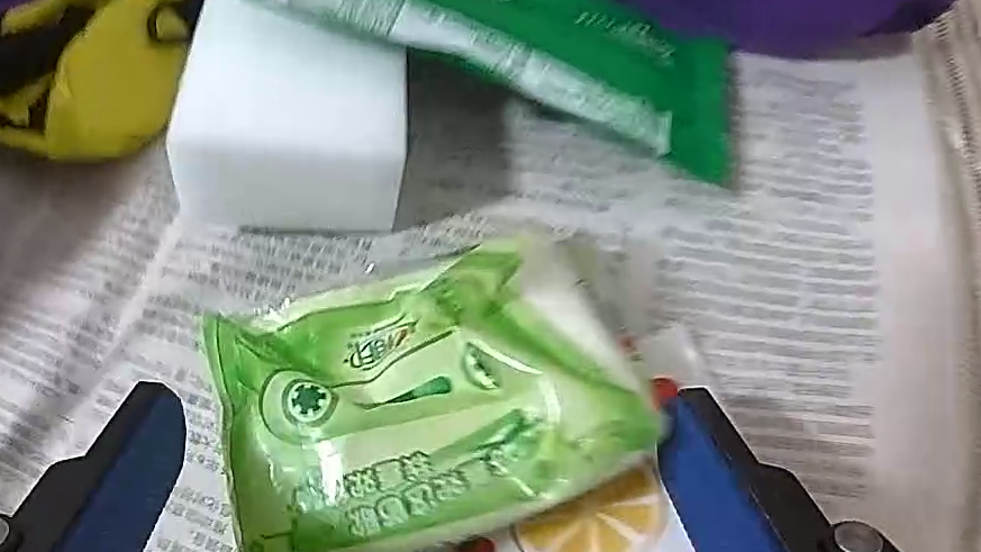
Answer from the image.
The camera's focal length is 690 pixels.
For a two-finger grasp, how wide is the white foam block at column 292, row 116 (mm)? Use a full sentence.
The real-world width of the white foam block at column 292, row 116 is close to 51 mm.
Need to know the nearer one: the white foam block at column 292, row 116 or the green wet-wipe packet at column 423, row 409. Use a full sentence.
Between the white foam block at column 292, row 116 and the green wet-wipe packet at column 423, row 409, the one that comes first in depth is the green wet-wipe packet.
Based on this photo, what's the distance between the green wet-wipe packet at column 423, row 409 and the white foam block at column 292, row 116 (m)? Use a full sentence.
The straight-line distance between the green wet-wipe packet at column 423, row 409 and the white foam block at column 292, row 116 is 0.067 m.
